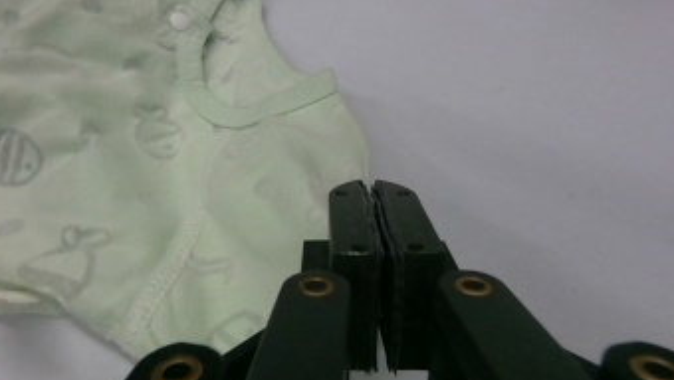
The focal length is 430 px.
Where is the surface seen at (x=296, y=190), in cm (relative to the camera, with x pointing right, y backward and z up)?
(-1.4, -15.1, 0.0)

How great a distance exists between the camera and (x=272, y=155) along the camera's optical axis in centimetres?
16.6

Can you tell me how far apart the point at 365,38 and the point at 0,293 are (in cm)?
18.0

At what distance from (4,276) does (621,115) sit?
0.761 ft

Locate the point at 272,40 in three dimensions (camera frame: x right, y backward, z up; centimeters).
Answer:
(-3.2, -21.6, 7.5)

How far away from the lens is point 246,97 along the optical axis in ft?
0.604

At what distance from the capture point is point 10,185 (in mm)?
162

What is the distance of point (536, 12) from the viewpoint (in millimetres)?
217

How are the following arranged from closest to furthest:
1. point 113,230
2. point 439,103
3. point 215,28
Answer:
point 113,230, point 439,103, point 215,28

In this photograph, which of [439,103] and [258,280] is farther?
[439,103]

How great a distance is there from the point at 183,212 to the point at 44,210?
50mm

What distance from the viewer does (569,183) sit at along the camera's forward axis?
0.521 ft

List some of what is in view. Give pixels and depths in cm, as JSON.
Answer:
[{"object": "shirt", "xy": [94, 149], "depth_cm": 16.6}]

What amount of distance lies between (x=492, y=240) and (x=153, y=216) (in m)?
0.121

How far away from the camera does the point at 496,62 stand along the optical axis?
0.198 meters

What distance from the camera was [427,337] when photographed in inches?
3.14

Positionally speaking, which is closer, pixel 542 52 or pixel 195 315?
pixel 195 315

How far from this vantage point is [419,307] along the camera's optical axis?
79mm
